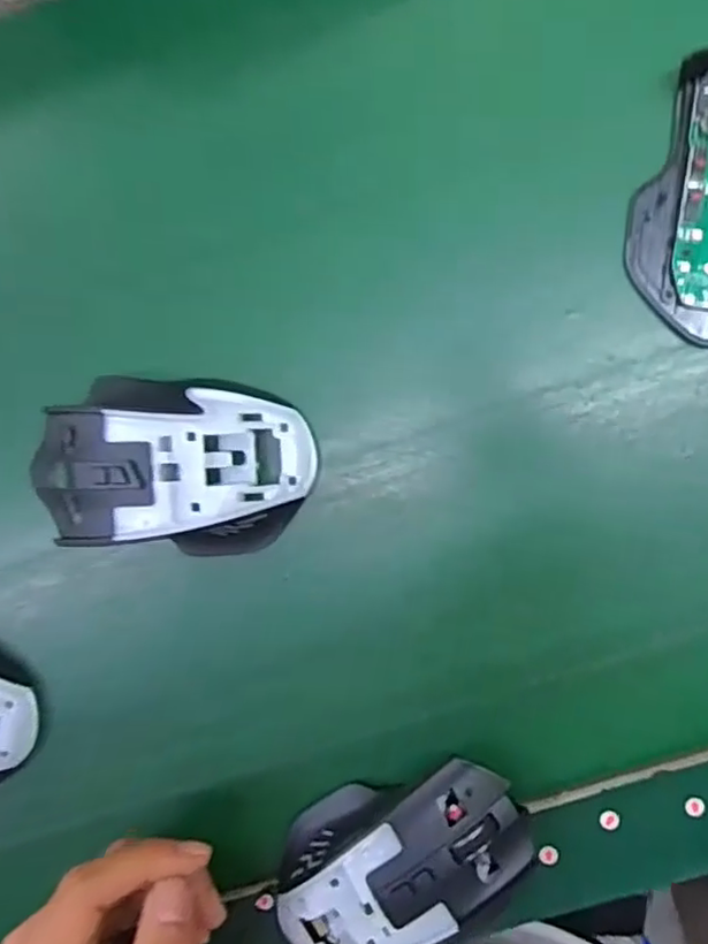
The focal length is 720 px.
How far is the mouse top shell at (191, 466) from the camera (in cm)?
30.6
